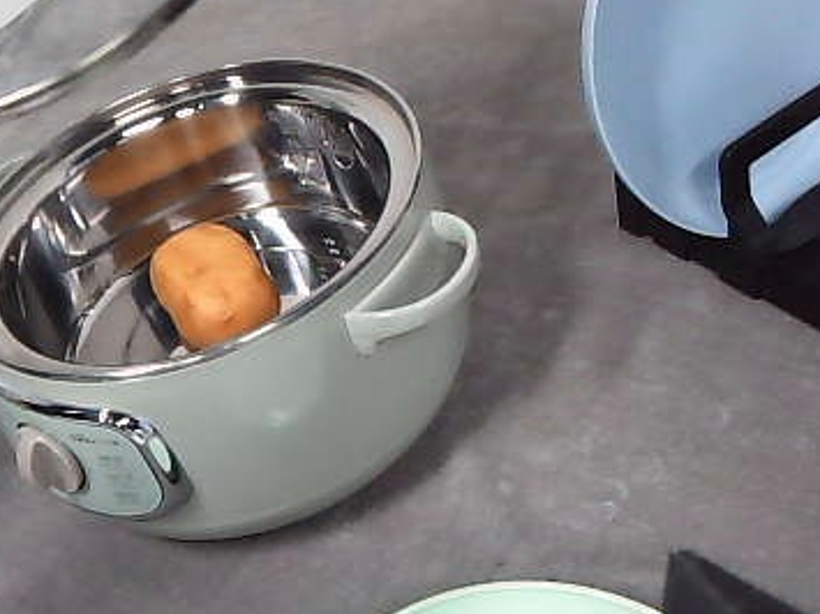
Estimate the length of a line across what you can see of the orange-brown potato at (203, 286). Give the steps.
Real size ~ 5.4 cm
Edge pixels: (165, 306), (258, 259)
Size in the image = sqrt((258 - 165)**2 + (306 - 259)**2) = 104 px
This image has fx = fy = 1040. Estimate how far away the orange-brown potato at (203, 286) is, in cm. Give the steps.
Distance = focal length * real size / size in the image = 1040 * 5.4 / 104 = 54.0 cm
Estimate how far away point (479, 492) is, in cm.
49.9
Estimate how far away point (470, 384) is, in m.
0.549
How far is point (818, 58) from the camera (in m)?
0.556
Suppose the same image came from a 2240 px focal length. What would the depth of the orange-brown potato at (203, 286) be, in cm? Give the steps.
Distance = focal length * real size / size in the image = 2240 * 5.4 / 104 = 116.3 cm
